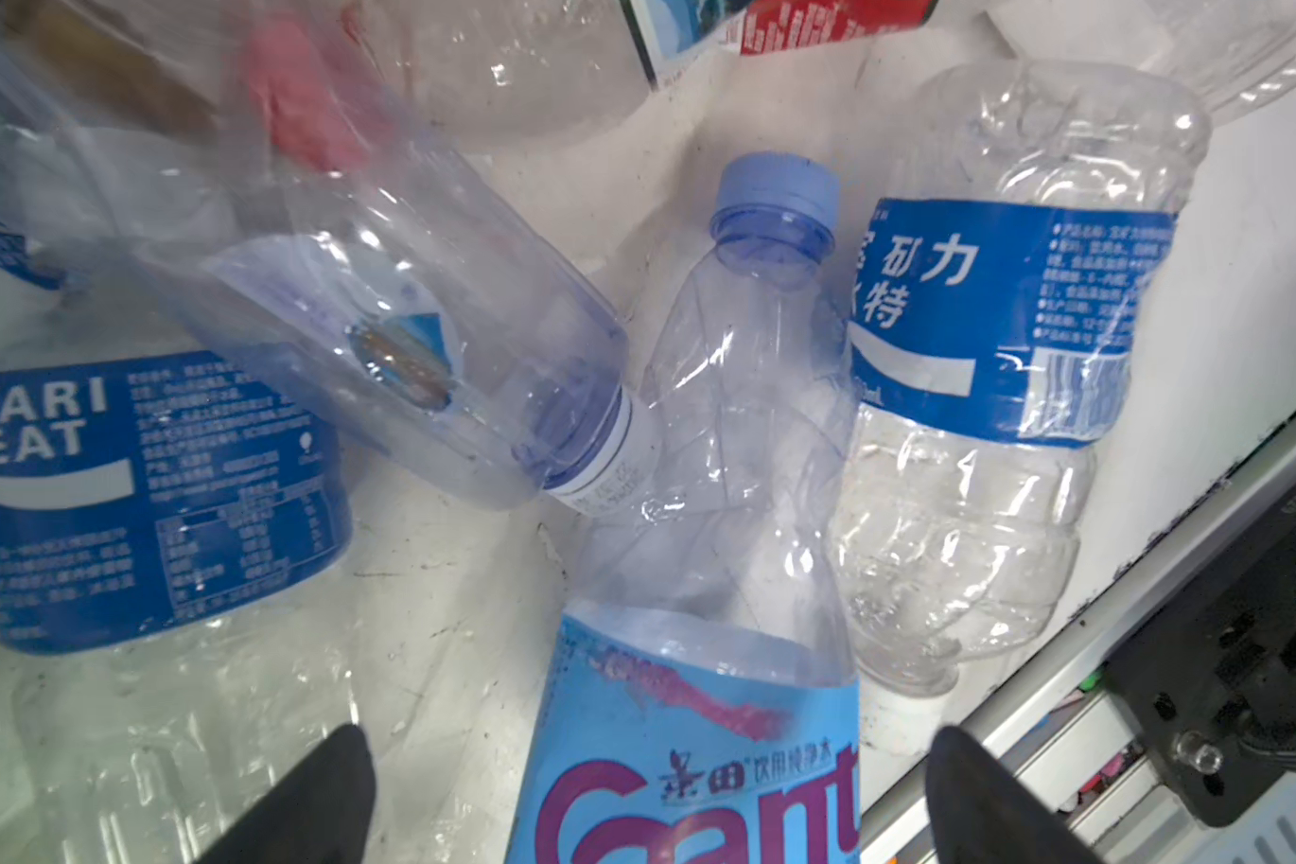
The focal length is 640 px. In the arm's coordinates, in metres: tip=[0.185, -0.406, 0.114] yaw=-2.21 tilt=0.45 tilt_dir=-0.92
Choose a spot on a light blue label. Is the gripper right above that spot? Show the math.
Light blue label: pixel (689, 823)
Where the gripper would land: (632, 689)
Error right in the image ≈ 0.010 m
Error up in the image ≈ -0.021 m
Image right, in the arm's axes = (cos(yaw), sin(yaw)) = (cos(-2.21), sin(-2.21)) = (-0.597, -0.803)
Image up, in the arm's axes = (-sin(yaw), cos(yaw)) = (0.803, -0.597)
Move = error right · image right + error up · image up = 0.010 · (-0.597, -0.803) + (-0.021) · (0.803, -0.597) = (-0.023, 0.005) m
Goal = tip + move = (0.185, -0.406) + (-0.023, 0.005) = (0.162, -0.401) m
Length of the move = √((-0.023)² + 0.005²) = 0.024 m
Lined up (within 0.02 m)? 0.024 ≥ 0.02, so no
